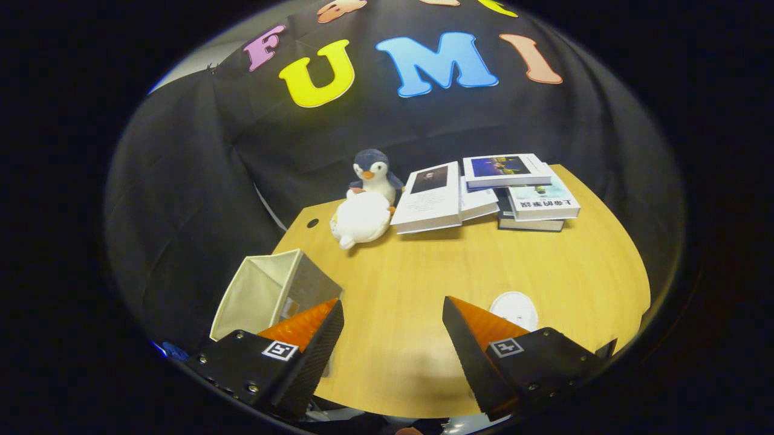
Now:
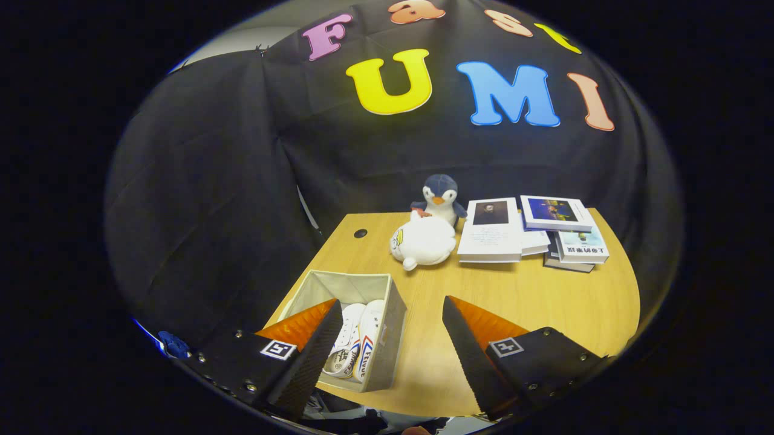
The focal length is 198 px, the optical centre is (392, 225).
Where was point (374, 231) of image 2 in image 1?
[324, 218]
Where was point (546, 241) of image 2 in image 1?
[494, 199]
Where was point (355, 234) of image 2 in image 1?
[308, 225]
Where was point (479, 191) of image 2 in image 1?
[422, 163]
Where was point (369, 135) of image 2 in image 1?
[307, 128]
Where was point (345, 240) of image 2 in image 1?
[299, 231]
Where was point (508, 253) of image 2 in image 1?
[444, 215]
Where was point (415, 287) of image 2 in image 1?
[356, 267]
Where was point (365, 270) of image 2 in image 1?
[313, 257]
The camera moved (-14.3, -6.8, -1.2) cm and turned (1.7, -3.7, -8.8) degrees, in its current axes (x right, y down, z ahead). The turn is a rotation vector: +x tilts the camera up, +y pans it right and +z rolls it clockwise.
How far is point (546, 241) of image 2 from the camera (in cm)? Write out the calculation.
Match in image 1: (494, 199)
Lens distortion: too large to triangulate
Estimated depth ≈ 42.1 cm
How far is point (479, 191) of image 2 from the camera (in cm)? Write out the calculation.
Match in image 1: (422, 163)
Lens distortion: too large to triangulate
Estimated depth ≈ 73.4 cm
